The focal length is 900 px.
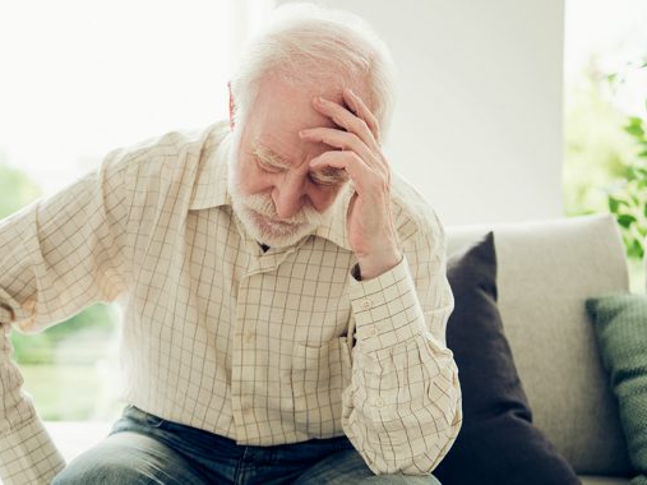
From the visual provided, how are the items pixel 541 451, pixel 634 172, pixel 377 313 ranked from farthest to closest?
pixel 634 172, pixel 541 451, pixel 377 313

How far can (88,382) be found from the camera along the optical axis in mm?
3283

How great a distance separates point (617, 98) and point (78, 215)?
2.49m

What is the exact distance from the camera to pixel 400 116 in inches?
108

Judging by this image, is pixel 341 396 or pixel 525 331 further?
pixel 525 331

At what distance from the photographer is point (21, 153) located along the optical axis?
3123 mm

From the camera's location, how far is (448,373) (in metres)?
1.41

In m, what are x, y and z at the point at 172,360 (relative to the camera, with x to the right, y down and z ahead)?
(-0.26, 0.20, 1.55)

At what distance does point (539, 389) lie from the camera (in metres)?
1.99

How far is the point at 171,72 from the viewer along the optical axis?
3.02 m

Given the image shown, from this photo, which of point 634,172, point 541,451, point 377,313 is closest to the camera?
point 377,313

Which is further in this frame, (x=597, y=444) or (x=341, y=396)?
(x=597, y=444)

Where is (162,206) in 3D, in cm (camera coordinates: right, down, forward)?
(-28, -6, 157)

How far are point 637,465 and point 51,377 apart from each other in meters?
2.14

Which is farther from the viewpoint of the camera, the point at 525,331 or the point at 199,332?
the point at 525,331

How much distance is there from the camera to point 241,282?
1505mm

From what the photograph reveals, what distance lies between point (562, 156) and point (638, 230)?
0.31 metres

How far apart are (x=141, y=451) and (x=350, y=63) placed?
692 millimetres

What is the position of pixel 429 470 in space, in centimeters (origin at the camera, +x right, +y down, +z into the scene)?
(17, 36, 144)

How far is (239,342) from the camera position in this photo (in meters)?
1.51

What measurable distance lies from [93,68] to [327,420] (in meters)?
1.92

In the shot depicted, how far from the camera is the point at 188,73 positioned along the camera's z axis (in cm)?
301

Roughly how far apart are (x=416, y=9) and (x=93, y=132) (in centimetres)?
117
